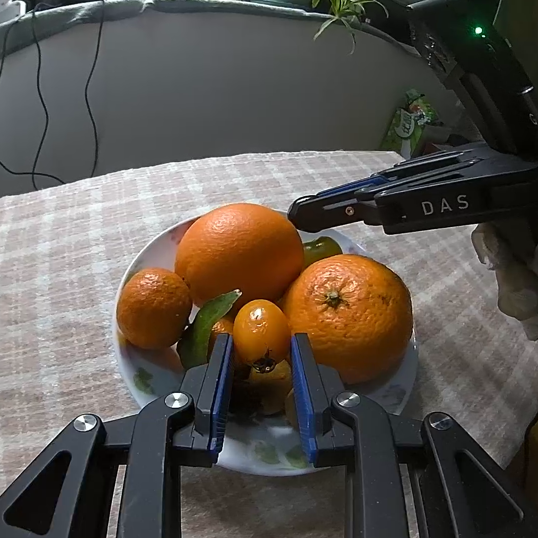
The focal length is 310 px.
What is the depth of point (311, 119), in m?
0.69
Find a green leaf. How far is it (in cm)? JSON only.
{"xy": [192, 347], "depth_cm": 13.3}
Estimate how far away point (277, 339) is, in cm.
11.4
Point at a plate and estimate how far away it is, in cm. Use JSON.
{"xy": [263, 445], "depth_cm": 12.1}
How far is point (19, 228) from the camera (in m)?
0.21
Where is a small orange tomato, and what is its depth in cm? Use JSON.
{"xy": [261, 333], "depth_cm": 11.4}
